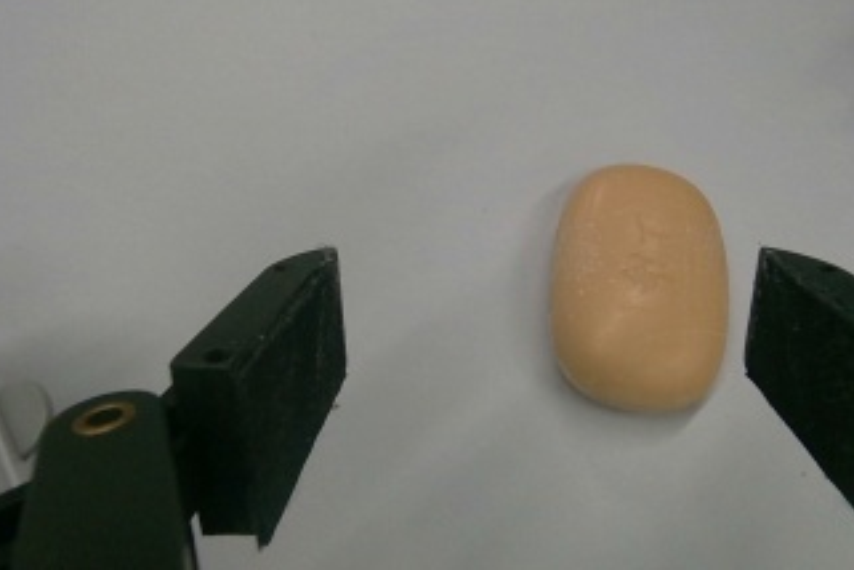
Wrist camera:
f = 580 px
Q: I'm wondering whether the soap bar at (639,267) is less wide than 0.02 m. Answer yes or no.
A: no
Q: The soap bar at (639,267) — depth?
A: I'd say 184 mm.
